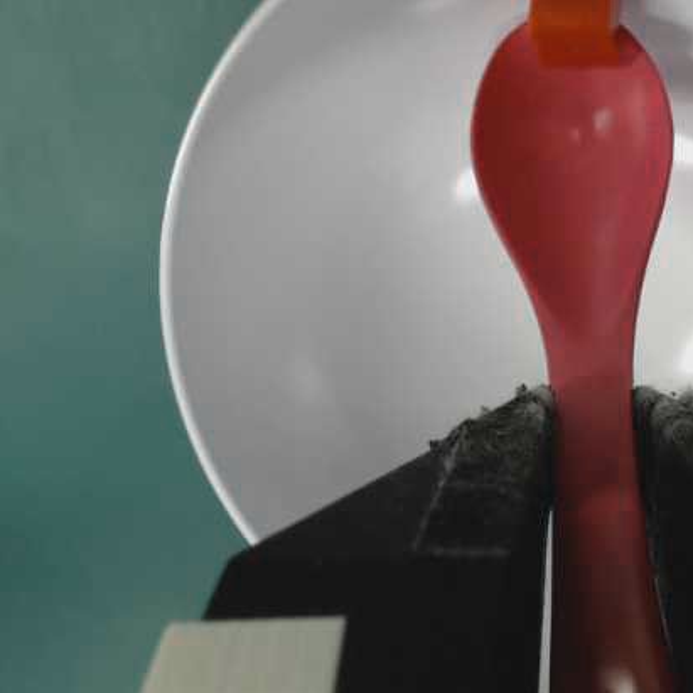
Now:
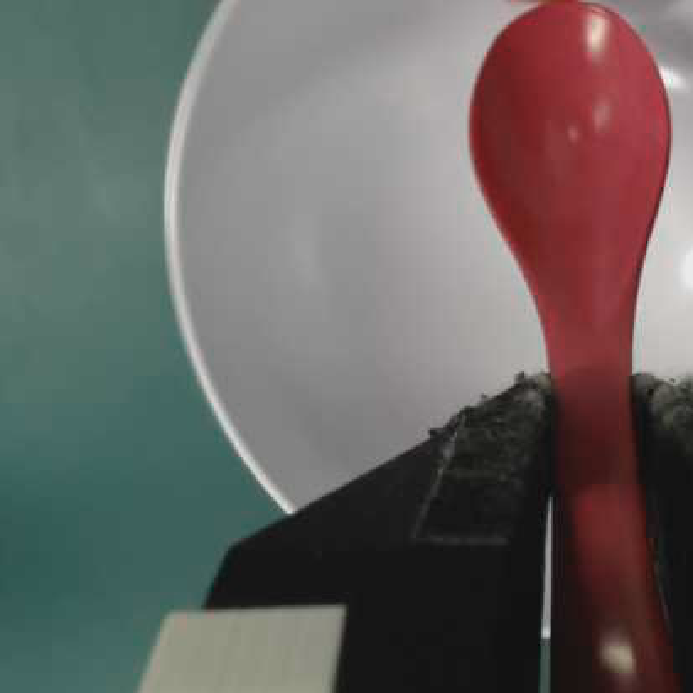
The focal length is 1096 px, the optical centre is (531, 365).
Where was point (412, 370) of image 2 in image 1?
[408, 406]
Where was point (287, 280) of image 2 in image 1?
[278, 324]
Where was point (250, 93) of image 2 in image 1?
[234, 142]
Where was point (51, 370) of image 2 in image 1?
[47, 384]
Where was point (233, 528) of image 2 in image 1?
[234, 543]
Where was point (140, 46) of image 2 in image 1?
[125, 58]
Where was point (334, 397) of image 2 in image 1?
[329, 439]
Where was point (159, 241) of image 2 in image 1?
[151, 259]
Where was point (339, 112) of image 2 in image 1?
[329, 151]
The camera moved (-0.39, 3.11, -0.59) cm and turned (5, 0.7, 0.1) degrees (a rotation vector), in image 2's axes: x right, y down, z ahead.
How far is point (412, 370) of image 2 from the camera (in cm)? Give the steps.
Match in image 1: (408, 406)
Lens distortion: small
With the camera's turn undone = (408, 406) rotated by (-5, -0.7, -0.1) degrees = (394, 503)
Shift in y = 503 − 370 = 133 px
Pixels from centre = 503 − 365 = 138 px
Depth = (focal length × move down − pixels from centre × move ahead) / shift = (1096 × 3.11 − 138 × (-0.59)) / 133 = (3408.56 − (-81.42)) / 133 = 3489.98 / 133 = 26.2 cm
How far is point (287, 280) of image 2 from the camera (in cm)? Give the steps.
Match in image 1: (278, 324)
Lens distortion: small
With the camera's turn undone = (278, 324) rotated by (-5, -0.7, -0.1) degrees = (264, 420)
Shift in y = 420 − 280 = 140 px
Pixels from centre = 420 − 365 = 55 px
Depth = (focal length × move down − pixels from centre × move ahead) / shift = (1096 × 3.11 − 55 × (-0.59)) / 140 = (3408.56 − (-32.45)) / 140 = 3441.01 / 140 = 24.6 cm
